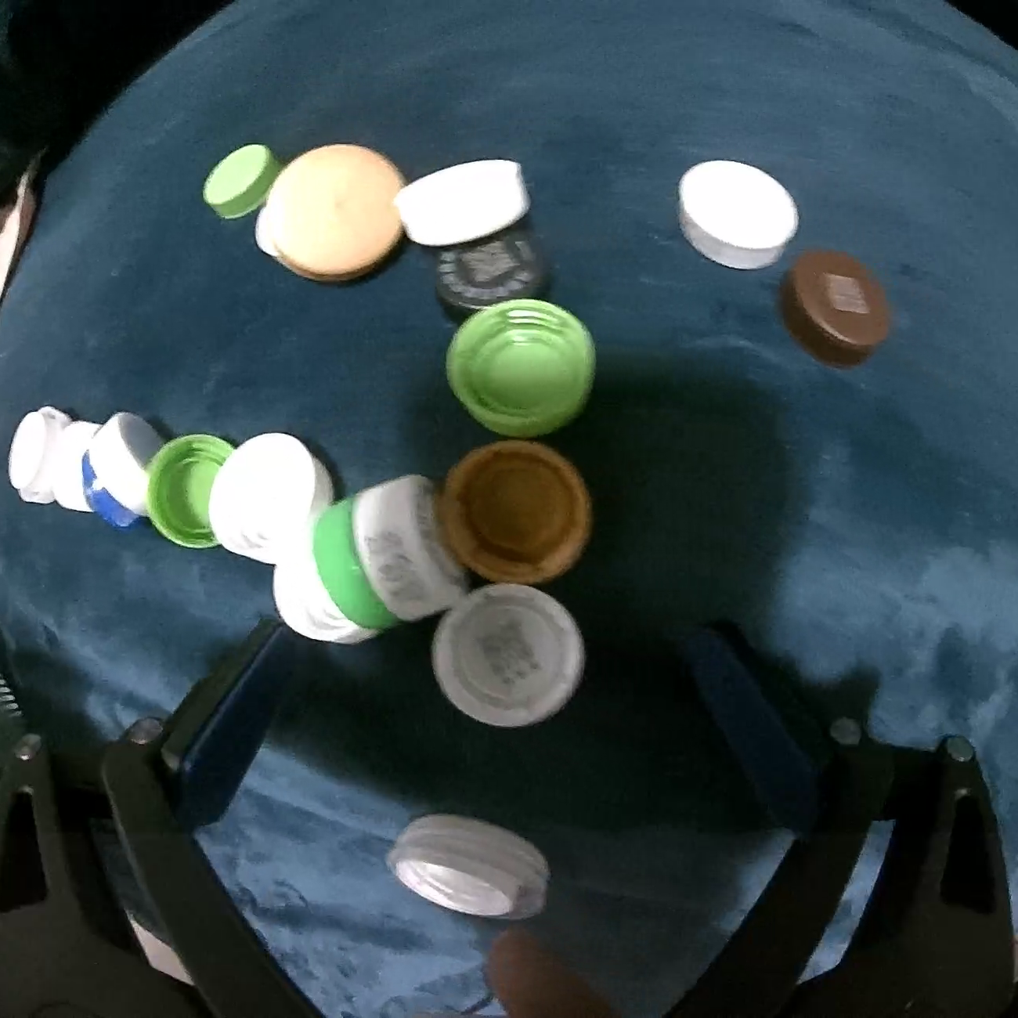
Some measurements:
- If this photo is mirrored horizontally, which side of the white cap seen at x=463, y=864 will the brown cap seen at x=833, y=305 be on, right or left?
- left
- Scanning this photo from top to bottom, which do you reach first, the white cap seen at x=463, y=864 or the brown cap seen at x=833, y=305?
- the brown cap
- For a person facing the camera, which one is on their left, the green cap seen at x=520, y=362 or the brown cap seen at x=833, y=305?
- the brown cap
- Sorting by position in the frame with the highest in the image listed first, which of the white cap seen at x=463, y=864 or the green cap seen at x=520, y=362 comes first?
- the green cap
